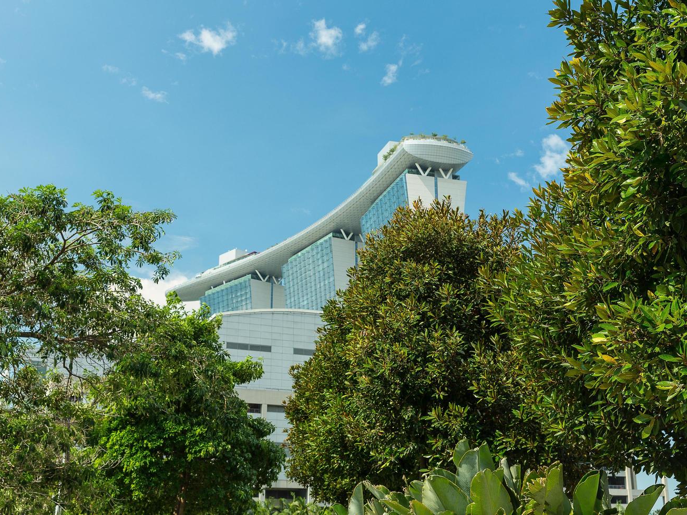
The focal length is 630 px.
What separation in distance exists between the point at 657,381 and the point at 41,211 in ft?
41.9

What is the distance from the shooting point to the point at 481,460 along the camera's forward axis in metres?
7.25

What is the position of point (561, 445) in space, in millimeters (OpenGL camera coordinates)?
(4015, -3466, -11437)

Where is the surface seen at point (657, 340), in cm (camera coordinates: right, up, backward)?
(317, -84, -624)

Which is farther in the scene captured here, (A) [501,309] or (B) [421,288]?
(B) [421,288]

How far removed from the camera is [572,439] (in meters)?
9.58

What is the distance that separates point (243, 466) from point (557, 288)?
17477mm

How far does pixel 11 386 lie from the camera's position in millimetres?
15055

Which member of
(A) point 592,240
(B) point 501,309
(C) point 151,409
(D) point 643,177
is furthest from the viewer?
(C) point 151,409

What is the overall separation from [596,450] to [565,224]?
3614mm

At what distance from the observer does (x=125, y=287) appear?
50.5ft

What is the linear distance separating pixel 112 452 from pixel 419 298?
13.3m

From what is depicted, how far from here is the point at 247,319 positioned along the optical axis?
7618 centimetres

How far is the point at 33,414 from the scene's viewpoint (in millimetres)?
13507

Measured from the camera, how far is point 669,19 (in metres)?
7.03

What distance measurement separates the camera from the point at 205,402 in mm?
16420

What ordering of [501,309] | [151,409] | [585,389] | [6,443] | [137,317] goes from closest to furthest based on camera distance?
1. [585,389]
2. [501,309]
3. [6,443]
4. [137,317]
5. [151,409]

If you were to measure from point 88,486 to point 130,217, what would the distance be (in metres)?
6.24

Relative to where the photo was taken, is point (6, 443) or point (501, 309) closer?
point (501, 309)

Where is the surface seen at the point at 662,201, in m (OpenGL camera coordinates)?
(3.29, 0.58, -6.38)

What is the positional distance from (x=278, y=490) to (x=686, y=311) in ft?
212

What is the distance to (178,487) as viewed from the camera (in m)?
23.3

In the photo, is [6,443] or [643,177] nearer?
[643,177]
